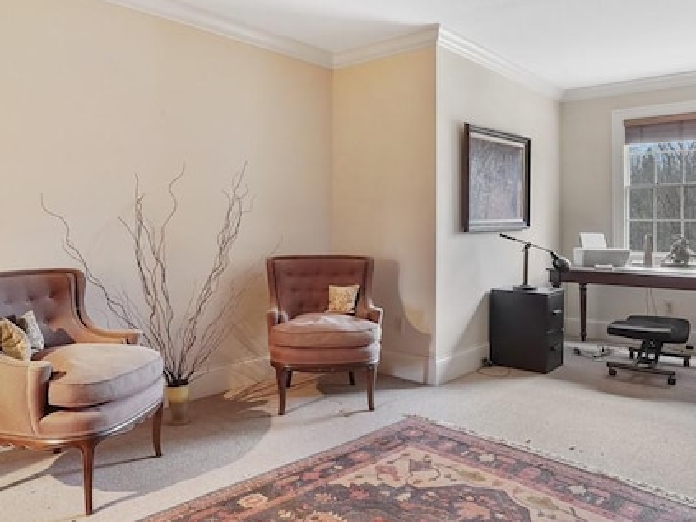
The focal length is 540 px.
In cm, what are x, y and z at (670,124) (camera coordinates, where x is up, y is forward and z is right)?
(127, 483, 300)

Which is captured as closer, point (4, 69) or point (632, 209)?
point (4, 69)

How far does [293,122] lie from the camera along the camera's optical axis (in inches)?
161

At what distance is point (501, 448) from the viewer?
272 cm

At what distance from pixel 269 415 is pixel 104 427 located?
1167mm

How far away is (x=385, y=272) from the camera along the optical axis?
4096mm

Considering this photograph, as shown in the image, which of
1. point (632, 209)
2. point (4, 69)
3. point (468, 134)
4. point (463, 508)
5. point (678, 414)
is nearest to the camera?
point (463, 508)

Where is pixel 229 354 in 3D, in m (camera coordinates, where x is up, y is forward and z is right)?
(-0.63, 3.78, -0.80)

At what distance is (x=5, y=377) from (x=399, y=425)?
1895mm

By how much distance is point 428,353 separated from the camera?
3.88m

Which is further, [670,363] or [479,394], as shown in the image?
[670,363]

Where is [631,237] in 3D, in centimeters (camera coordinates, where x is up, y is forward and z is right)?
(23, 518, 277)

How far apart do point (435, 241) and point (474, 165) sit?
2.44 ft

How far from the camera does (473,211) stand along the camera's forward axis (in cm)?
411

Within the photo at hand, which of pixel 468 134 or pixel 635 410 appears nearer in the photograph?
pixel 635 410

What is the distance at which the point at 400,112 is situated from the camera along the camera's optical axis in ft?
12.9

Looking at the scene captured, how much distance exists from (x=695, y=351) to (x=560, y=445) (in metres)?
2.69

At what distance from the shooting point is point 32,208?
112 inches

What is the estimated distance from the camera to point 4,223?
277 centimetres

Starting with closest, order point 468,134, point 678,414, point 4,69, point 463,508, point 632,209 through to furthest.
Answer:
point 463,508 < point 4,69 < point 678,414 < point 468,134 < point 632,209

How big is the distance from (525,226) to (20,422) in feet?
13.2

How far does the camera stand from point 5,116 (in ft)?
8.96

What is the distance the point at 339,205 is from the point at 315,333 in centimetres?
146
